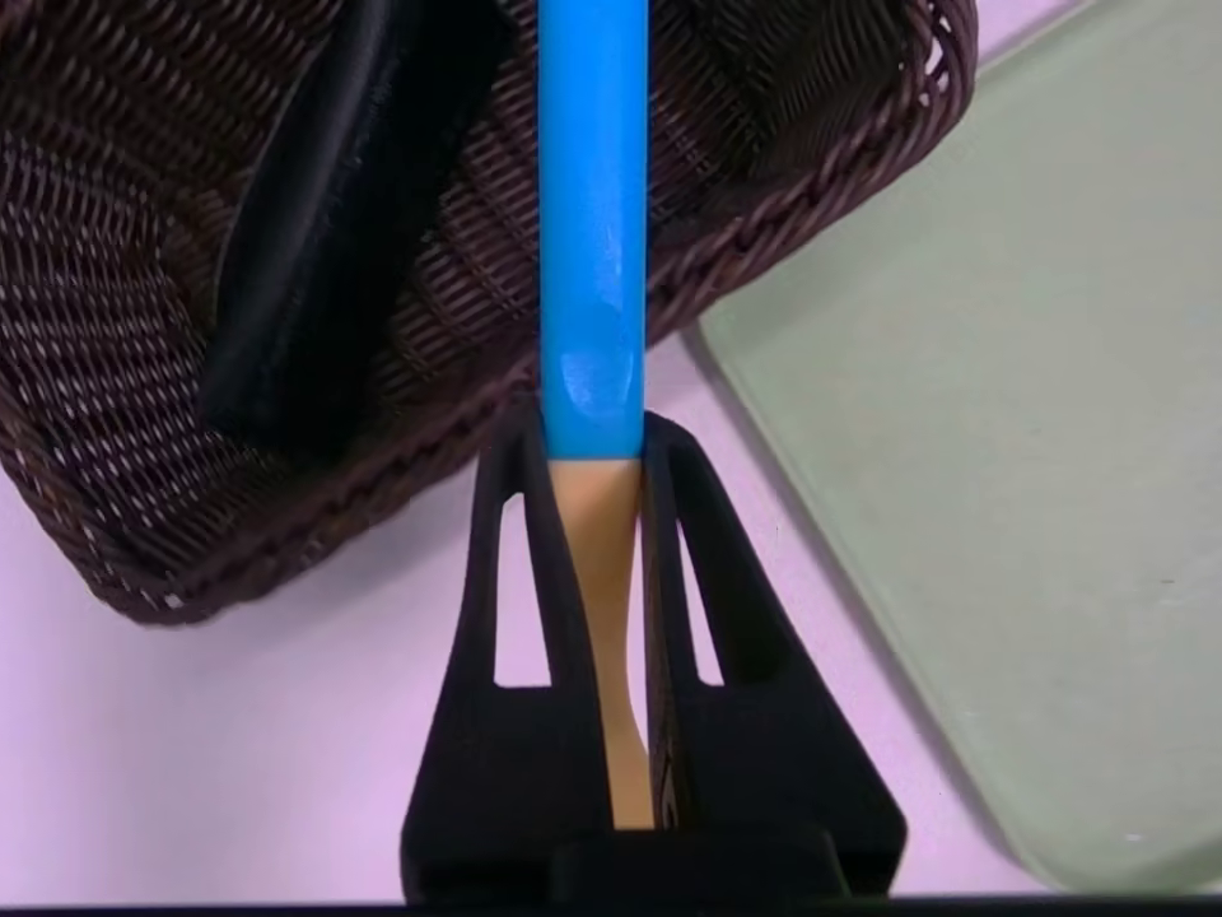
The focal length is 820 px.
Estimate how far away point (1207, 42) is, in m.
0.27
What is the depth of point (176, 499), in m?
0.29
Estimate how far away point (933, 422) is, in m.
0.29
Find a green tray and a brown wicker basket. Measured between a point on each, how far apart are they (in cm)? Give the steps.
Green tray: pixel (1032, 361), depth ≈ 28.2 cm
Brown wicker basket: pixel (65, 142), depth ≈ 29.0 cm
Offset across the image ≈ 34.9 cm
Depth offset = 29.0 - 28.2 = 0.8 cm
Straight-line distance = sqrt(offset across the image^2 + depth offset^2) = sqrt(34.9^2 + 0.8^2) = 34.9 cm
